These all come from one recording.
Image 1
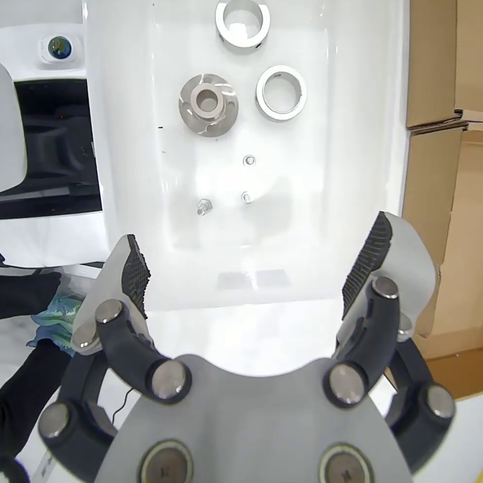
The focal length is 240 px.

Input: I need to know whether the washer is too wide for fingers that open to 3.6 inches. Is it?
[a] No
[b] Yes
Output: a
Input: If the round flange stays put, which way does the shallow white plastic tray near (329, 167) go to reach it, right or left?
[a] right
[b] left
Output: b
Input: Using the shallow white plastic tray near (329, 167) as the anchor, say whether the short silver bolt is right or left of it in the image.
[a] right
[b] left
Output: b
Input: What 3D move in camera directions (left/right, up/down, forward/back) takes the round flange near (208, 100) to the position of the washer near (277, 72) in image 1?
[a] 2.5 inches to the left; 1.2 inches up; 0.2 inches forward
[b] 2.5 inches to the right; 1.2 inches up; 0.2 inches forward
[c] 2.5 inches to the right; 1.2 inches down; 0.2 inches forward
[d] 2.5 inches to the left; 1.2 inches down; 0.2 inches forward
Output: b
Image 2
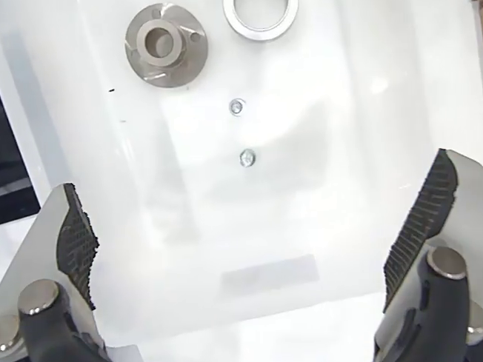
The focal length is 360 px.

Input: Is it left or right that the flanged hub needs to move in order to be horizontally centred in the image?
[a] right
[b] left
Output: a
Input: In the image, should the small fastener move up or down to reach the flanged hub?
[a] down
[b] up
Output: b
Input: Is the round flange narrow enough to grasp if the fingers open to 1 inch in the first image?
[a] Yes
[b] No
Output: b
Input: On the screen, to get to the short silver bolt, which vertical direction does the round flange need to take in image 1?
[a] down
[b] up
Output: a
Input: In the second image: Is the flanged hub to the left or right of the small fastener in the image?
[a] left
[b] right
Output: a
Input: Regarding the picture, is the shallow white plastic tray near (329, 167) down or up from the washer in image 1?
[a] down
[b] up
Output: a
